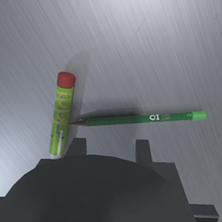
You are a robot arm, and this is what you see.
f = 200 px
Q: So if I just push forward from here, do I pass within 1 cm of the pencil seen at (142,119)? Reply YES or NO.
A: NO
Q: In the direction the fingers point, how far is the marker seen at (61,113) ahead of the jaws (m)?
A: 0.047 m
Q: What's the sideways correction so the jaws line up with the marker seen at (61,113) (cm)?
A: 4.8 cm left
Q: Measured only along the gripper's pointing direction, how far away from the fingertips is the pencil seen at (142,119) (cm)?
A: 5.7 cm
